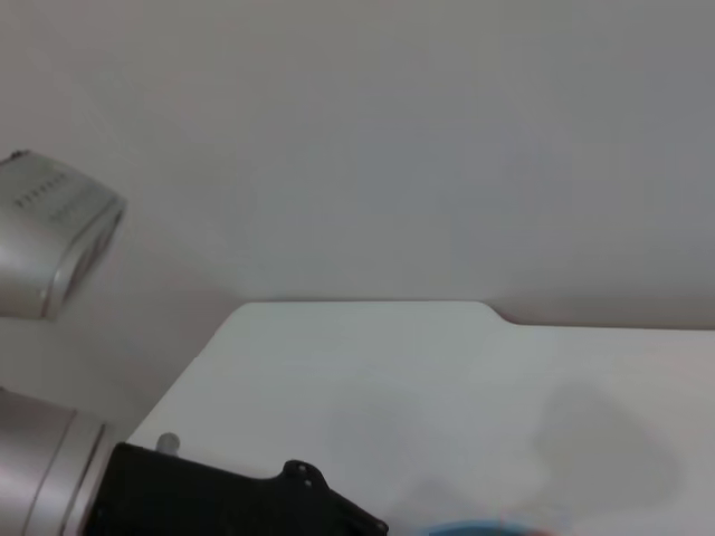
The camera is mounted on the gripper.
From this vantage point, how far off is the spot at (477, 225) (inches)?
18.7 in

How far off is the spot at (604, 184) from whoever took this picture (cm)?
38.9 cm

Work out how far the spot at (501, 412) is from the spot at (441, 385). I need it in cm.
6.4 cm

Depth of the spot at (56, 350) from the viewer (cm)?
131.6 cm

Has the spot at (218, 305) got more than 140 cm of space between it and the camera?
No

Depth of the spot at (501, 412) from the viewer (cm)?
45.4 cm

